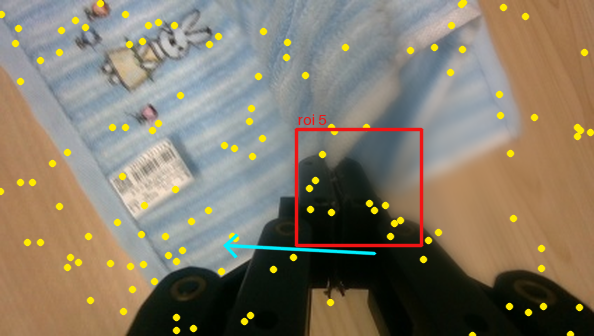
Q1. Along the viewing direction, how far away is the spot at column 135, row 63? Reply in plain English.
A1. The spot at column 135, row 63 appears at a camera distance of 16.1 cm.

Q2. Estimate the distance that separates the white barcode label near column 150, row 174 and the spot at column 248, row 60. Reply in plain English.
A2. The distance from the white barcode label near column 150, row 174 to the spot at column 248, row 60 is 8.1 cm.

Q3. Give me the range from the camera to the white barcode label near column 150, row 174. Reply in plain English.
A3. From the lens, the white barcode label near column 150, row 174 is about 16.2 cm away.

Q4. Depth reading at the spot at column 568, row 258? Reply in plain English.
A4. The spot at column 568, row 258 appears at a camera distance of 19.6 cm.

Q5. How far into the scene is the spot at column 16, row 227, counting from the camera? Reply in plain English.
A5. Looking through the camera, the spot at column 16, row 227 is about 15.7 cm away.

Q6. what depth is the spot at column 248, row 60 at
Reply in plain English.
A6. The z-distance from the camera to the spot at column 248, row 60 is 16.8 cm.

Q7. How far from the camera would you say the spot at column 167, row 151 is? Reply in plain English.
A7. The camera sees the spot at column 167, row 151 at a depth of 16.3 cm.

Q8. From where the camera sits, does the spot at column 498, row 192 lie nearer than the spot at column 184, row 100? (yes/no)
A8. no

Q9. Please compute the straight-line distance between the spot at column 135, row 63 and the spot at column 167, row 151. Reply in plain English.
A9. The Euclidean distance from the spot at column 135, row 63 to the spot at column 167, row 151 measures 5.0 cm.

